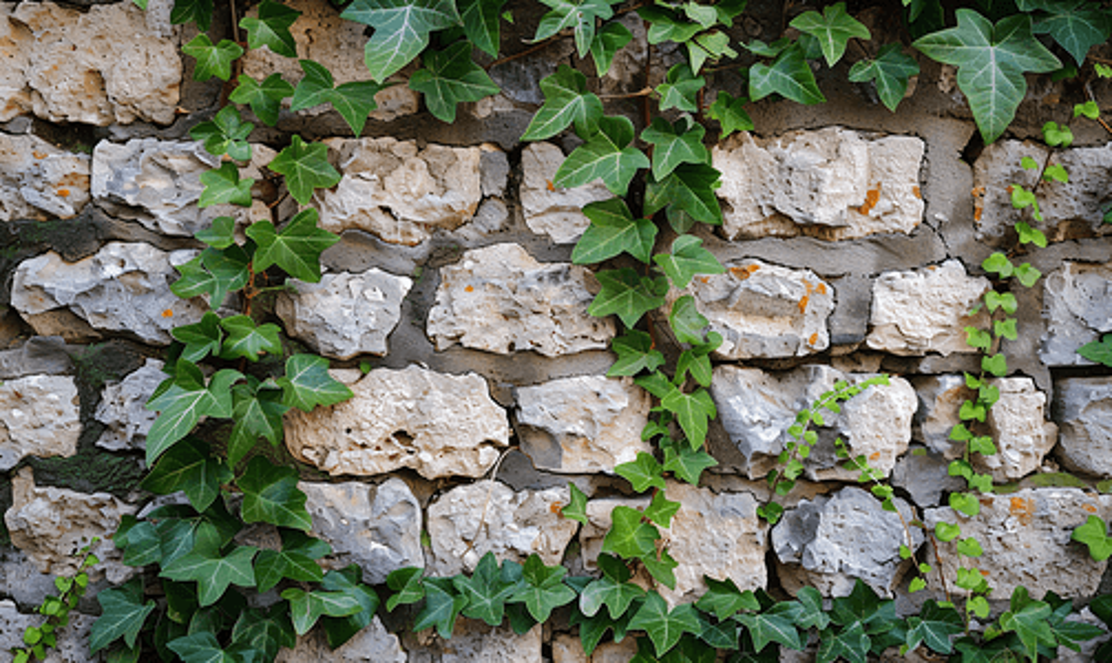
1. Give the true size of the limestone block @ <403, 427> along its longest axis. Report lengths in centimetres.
Around 16.7 centimetres.
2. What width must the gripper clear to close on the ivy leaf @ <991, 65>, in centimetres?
Around 8.2 centimetres.
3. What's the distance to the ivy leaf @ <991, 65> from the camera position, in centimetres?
Around 55.7 centimetres.
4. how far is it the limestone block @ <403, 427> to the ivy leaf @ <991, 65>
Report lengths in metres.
Around 0.503 metres.
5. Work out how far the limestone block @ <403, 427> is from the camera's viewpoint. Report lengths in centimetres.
Around 58.5 centimetres.
